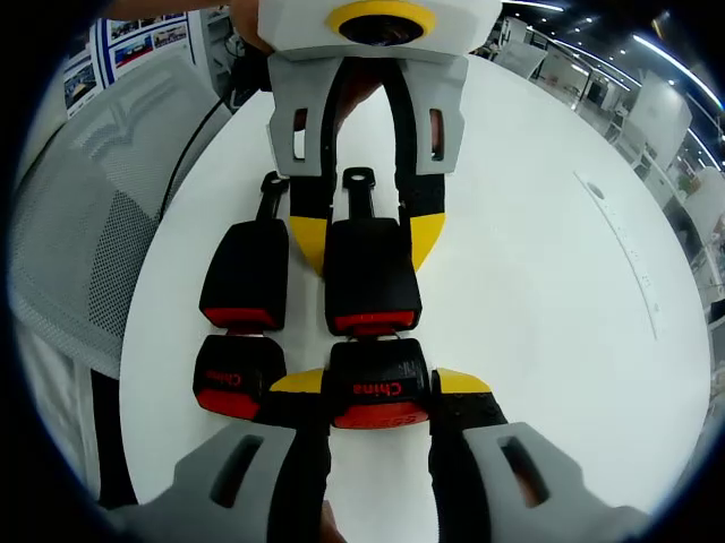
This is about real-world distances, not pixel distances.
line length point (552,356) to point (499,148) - 261 millimeters.
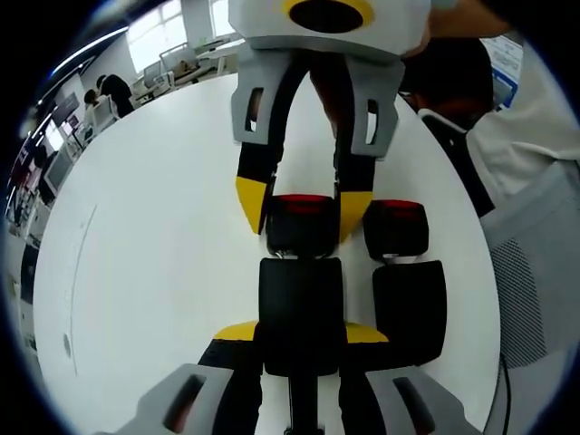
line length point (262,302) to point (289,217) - 59 millimeters.
